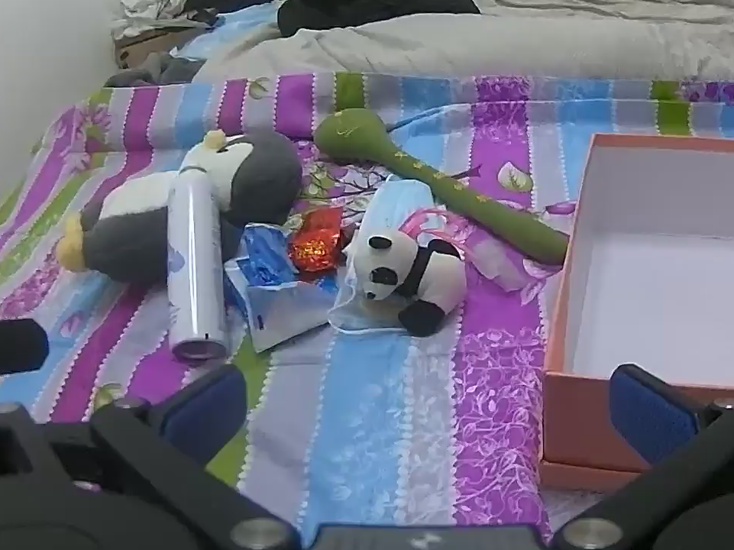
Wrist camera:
[request] Horizontally in the image, is the long green soft toy on the left or the right of the grey penguin plush @ (x=120, y=233)?
[reply] right
[request] Is the small panda plush @ (x=391, y=263) too wide for the jaws at an opening of 5 centimetres?
[reply] yes
[request] Tell me the move, in the camera's own directions (left/right, up/down, forward/back), that brings the grey penguin plush @ (x=120, y=233) to where the small panda plush @ (x=391, y=263) is. Give it in cm.
[reply] right by 31 centimetres, down by 3 centimetres, back by 9 centimetres
[request] which way does the long green soft toy move in the image to get to the grey penguin plush @ (x=120, y=233), up or down?
[reply] down
[request] If someone dragged the long green soft toy to the small panda plush @ (x=391, y=263), would that drag bring the object closer to the camera or farther from it?
[reply] closer
